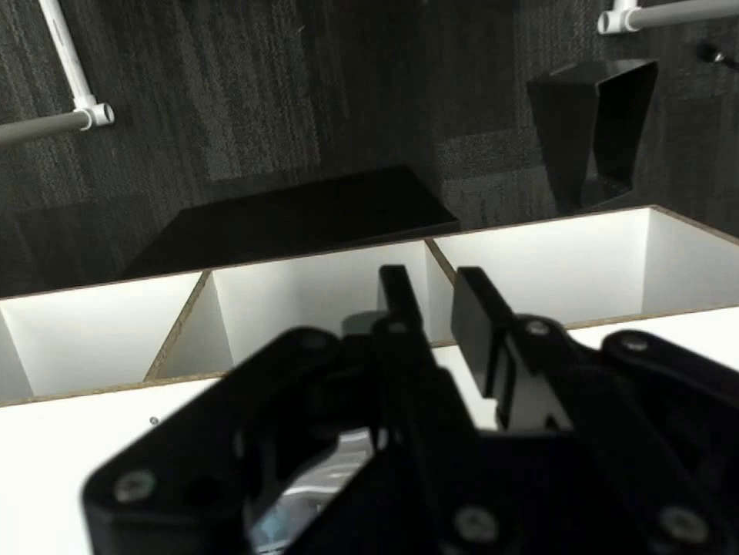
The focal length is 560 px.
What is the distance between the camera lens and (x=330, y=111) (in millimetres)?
1163

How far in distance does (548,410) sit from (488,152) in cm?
117.9

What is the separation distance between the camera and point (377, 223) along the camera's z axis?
0.841 meters

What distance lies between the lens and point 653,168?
128.4cm

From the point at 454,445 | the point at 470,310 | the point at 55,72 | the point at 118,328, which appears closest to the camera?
the point at 454,445

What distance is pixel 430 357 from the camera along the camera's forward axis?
0.114 metres

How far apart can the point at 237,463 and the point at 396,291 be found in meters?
0.071

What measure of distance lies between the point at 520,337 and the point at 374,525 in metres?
0.062

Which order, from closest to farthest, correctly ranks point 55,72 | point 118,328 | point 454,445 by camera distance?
point 454,445, point 118,328, point 55,72

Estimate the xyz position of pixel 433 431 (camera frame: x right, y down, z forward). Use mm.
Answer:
(10, 24, 87)

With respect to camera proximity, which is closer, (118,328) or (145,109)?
(118,328)

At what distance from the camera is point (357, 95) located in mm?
1157

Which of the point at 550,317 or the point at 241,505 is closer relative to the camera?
the point at 241,505

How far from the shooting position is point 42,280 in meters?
1.235

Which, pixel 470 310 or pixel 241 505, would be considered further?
pixel 470 310

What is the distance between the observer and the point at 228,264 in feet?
2.509

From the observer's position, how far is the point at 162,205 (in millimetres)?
1200

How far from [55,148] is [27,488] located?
2.835ft

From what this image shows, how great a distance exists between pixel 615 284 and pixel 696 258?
0.410ft

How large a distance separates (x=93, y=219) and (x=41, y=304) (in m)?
0.507

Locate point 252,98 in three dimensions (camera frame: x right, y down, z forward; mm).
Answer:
(-240, -365, 1140)

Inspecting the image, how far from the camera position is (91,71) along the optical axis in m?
1.092

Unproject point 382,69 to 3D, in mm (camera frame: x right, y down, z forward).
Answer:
(24, -418, 1143)
